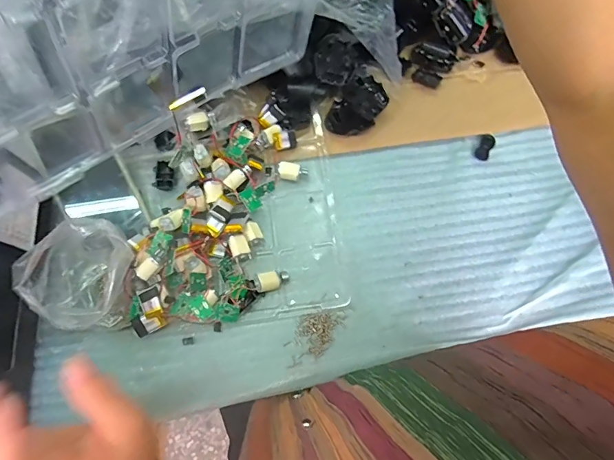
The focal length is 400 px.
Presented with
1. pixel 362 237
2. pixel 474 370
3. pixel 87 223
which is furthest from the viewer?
pixel 362 237

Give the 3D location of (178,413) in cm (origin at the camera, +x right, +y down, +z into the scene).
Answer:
(-13.4, 19.1, 41.8)

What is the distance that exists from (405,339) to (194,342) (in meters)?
0.232

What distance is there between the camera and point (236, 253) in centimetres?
44.5

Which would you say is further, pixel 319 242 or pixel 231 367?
pixel 319 242

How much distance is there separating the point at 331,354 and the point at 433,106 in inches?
13.80

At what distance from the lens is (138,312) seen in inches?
16.79

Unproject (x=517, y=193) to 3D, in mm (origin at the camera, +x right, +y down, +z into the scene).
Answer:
(260, -45, 496)

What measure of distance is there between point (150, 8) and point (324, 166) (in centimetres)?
25.2

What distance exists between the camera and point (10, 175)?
42.0 cm

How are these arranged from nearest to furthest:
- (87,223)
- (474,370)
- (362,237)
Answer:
(474,370) < (87,223) < (362,237)

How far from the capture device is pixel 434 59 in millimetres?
553

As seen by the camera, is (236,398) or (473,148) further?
(473,148)

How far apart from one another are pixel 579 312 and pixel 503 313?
0.079 meters

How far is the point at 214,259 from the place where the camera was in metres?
0.459

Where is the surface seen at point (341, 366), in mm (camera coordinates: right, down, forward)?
(37, 147, 434)

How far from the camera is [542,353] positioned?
215 mm

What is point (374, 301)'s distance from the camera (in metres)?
0.456

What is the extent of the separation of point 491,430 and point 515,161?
0.403 meters

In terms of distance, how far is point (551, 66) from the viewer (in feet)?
0.878

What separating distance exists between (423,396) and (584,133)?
20.0 centimetres

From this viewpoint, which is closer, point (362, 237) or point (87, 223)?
point (87, 223)

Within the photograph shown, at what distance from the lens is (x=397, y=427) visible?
24.0cm
